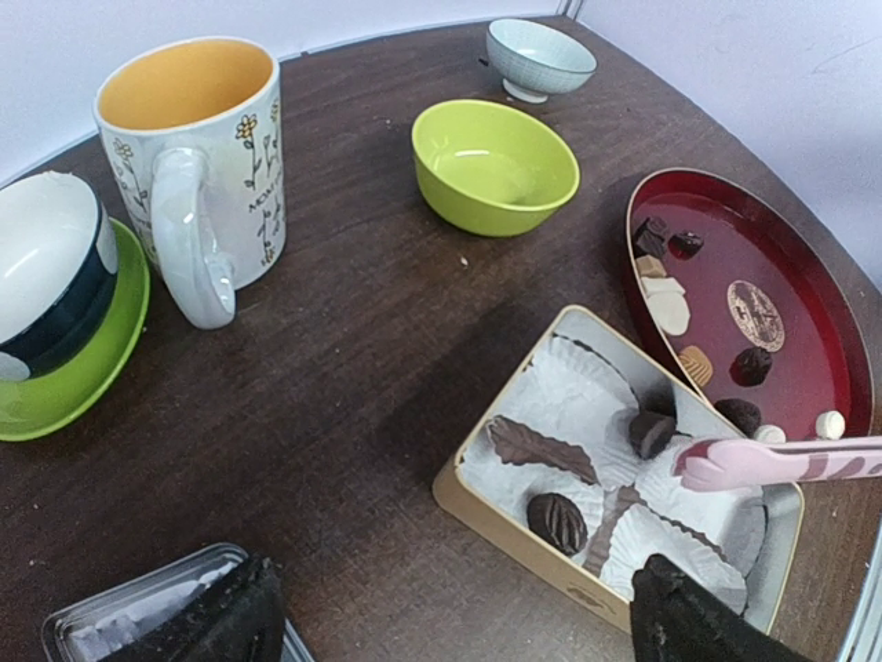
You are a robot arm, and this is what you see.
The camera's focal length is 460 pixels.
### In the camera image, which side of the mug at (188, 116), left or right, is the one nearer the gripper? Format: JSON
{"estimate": "right"}

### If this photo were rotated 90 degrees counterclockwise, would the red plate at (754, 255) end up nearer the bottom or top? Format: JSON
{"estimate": "top"}

